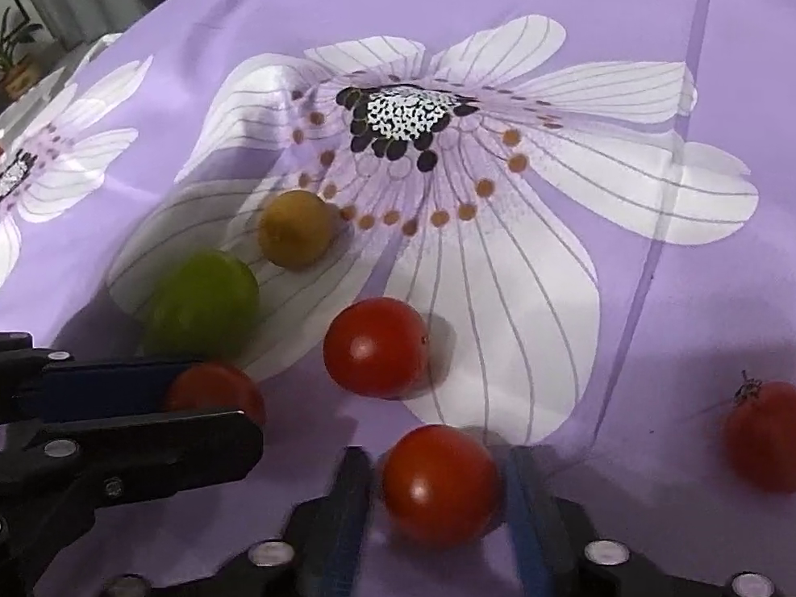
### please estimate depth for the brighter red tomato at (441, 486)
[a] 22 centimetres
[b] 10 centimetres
b

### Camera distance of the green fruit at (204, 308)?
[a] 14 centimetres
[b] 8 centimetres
a

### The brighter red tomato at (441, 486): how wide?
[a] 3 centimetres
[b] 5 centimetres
a

